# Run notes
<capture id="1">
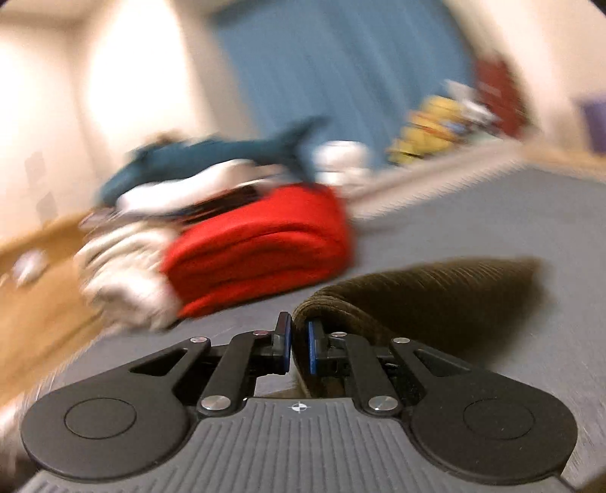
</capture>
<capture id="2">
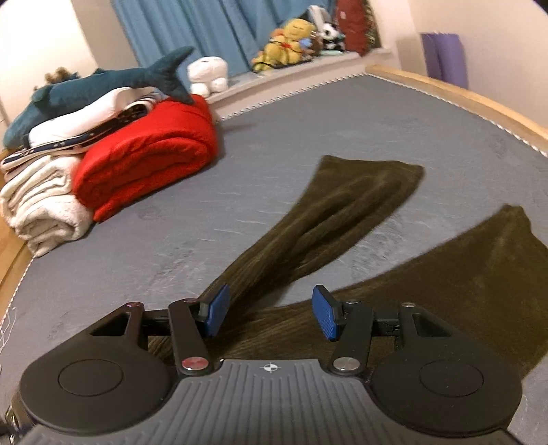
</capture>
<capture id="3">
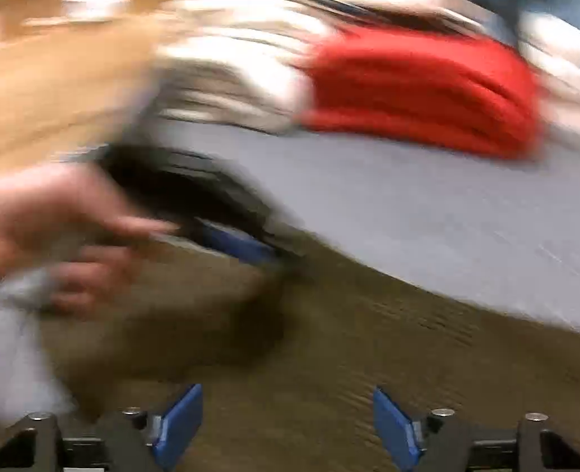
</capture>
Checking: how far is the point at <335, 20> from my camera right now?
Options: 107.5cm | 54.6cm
107.5cm
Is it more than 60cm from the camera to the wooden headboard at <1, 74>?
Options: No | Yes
Yes
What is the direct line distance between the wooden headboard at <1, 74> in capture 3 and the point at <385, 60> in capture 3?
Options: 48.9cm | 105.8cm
105.8cm
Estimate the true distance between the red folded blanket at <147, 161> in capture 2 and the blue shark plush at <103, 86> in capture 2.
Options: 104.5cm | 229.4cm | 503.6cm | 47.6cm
47.6cm
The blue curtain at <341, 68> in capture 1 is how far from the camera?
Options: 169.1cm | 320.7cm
169.1cm
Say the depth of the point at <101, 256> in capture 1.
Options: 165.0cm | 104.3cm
104.3cm
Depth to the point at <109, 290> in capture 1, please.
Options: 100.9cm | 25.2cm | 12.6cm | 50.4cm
100.9cm
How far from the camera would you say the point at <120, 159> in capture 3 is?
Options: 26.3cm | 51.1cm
26.3cm
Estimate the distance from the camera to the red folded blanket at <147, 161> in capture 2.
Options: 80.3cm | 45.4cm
80.3cm
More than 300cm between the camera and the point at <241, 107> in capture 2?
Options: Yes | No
No
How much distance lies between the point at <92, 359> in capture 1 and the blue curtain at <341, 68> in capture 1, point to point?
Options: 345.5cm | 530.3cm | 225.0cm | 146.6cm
225.0cm
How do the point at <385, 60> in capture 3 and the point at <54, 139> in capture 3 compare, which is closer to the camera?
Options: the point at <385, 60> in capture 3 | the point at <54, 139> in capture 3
the point at <385, 60> in capture 3
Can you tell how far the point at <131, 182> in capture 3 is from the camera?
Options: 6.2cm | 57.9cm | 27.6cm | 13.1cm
27.6cm
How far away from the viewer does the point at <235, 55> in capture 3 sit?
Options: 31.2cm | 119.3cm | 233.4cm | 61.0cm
119.3cm
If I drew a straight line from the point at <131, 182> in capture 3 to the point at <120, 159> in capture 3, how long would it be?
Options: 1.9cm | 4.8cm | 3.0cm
1.9cm
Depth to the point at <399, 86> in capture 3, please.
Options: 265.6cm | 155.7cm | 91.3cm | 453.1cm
91.3cm
